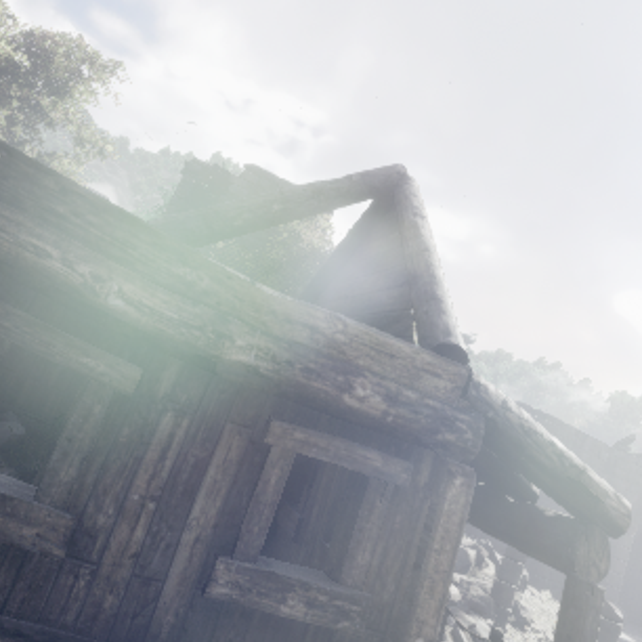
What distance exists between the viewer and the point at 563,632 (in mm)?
6656

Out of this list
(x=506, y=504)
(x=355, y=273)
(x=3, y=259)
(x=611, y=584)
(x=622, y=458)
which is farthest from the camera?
(x=622, y=458)

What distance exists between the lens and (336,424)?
601 cm

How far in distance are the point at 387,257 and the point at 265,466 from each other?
4.79 m

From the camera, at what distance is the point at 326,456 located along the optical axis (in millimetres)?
5799

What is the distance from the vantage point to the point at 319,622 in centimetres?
572

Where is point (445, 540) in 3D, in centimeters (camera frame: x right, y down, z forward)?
(115, 196, 602)

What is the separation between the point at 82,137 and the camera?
23724mm

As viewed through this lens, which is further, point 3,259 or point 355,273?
point 355,273

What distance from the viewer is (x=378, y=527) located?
19.5 ft

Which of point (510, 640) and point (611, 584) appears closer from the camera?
point (510, 640)

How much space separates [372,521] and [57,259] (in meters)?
3.28

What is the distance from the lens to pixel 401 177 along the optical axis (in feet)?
34.8

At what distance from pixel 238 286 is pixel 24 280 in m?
1.52

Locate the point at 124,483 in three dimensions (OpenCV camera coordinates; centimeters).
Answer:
(-142, 122, 555)

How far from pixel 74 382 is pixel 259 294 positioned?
941 cm

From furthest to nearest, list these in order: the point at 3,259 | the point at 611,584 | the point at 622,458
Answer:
the point at 622,458 > the point at 611,584 > the point at 3,259

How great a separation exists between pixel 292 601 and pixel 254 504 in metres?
0.83

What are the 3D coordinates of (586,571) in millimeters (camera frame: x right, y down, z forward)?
(2794, 2628, 6786)

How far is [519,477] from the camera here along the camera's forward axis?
26.6 ft

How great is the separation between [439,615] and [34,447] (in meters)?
9.37

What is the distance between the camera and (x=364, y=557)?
19.3ft
